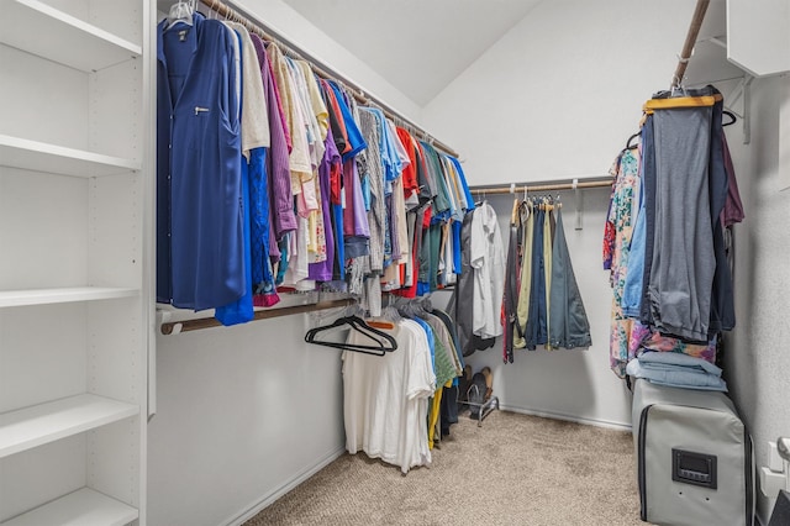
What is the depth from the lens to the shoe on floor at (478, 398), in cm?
327.9
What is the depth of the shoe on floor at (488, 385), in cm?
340.4
